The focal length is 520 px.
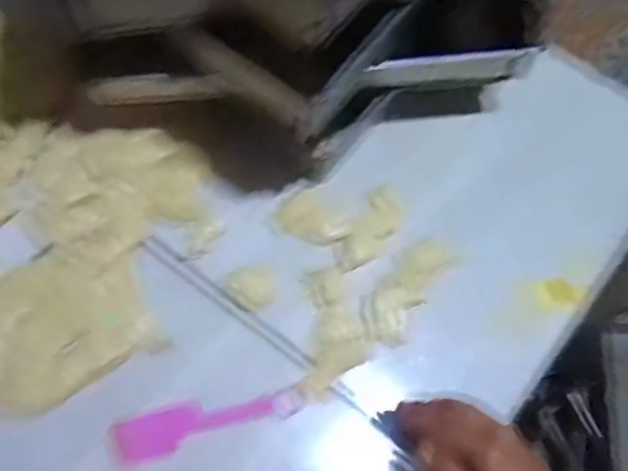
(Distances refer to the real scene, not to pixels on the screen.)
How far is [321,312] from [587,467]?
87.8 cm

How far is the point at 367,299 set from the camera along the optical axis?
54.4 centimetres

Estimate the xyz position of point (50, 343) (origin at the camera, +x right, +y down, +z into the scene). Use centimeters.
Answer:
(-26.5, 10.9, 49.2)

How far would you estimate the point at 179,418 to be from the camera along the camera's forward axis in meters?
0.477

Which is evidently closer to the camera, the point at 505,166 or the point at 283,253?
the point at 283,253

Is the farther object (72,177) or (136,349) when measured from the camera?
(72,177)

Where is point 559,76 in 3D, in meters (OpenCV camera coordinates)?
(0.300, -0.189, 0.725)

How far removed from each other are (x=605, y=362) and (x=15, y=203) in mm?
1089

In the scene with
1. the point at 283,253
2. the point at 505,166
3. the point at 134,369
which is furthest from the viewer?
the point at 505,166

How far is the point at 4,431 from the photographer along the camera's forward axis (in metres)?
0.453

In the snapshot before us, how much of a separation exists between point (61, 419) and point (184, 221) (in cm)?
24.0

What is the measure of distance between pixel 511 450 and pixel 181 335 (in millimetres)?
324

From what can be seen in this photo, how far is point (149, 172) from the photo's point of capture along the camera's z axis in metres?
0.582

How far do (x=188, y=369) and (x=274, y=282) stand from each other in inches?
5.00

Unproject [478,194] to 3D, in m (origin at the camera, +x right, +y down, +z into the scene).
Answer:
(0.241, -0.054, 0.834)

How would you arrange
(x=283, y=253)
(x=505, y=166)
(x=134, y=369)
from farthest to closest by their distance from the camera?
1. (x=505, y=166)
2. (x=283, y=253)
3. (x=134, y=369)

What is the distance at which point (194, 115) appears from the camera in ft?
1.860

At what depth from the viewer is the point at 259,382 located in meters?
0.507

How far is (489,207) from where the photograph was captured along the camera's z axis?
0.829 meters

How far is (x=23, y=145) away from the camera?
579 mm

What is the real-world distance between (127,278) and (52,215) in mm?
109

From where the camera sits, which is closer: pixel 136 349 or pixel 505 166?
pixel 136 349

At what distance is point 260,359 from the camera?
1.702 feet
